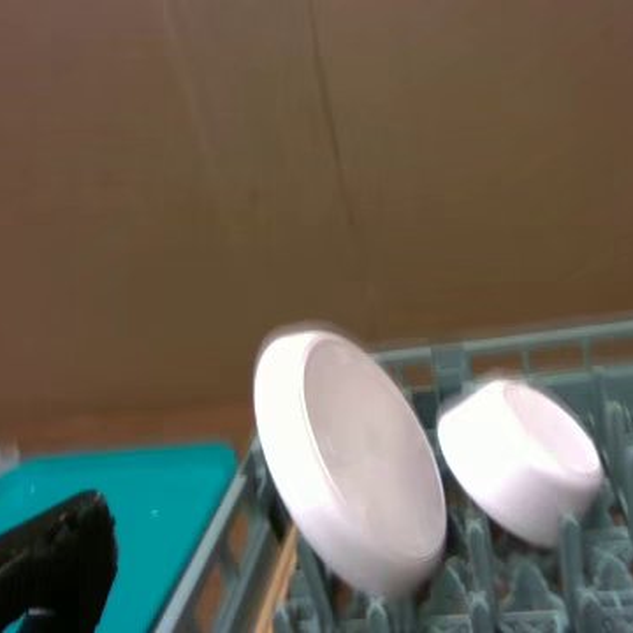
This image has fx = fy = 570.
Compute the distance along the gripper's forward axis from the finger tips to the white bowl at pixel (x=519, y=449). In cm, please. About 21.7 cm.
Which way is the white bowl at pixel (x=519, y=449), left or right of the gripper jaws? Right.
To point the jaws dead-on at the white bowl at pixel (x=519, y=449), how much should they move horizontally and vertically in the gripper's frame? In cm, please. 8.3 cm right; 15.3 cm down.
